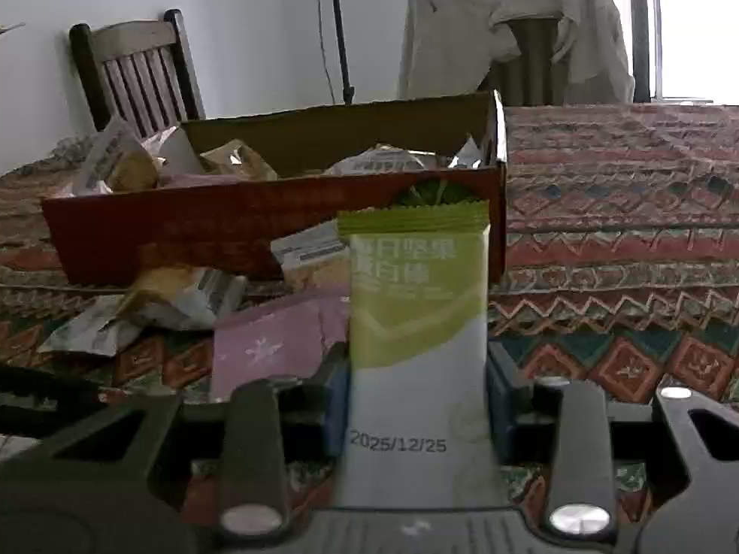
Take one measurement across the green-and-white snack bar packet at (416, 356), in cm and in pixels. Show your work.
Physical span ≈ 3.1 cm
Edges: (349, 360), (486, 353)
Span in the image = sqrt((486 - 349)^2 + (360 - 353)^2) = 137 px
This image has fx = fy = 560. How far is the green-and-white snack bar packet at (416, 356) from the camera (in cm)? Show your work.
Distance = focal length * physical span / span in the image = 560 * 3.1 / 137 = 12.7 cm
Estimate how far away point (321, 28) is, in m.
1.754
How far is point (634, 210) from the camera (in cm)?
40.2
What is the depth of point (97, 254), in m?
0.353
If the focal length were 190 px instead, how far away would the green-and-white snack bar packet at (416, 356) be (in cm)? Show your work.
Distance = focal length * physical span / span in the image = 190 * 3.1 / 137 = 4.3 cm
